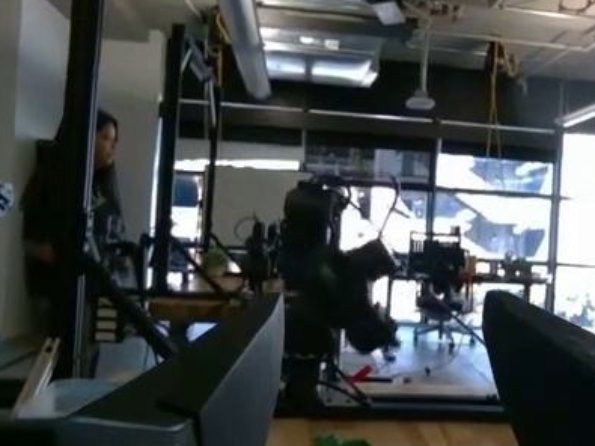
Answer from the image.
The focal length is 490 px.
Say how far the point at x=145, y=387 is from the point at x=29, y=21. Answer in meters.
4.215 m
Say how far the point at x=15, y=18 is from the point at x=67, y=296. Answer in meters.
3.481 m
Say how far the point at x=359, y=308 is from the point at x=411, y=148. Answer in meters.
4.529 m
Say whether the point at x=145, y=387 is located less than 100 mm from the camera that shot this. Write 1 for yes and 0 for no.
1
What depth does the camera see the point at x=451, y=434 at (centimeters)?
The point at x=451, y=434 sits about 69.3 cm away.
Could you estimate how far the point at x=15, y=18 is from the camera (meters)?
The camera is 3.512 m from the point at x=15, y=18.
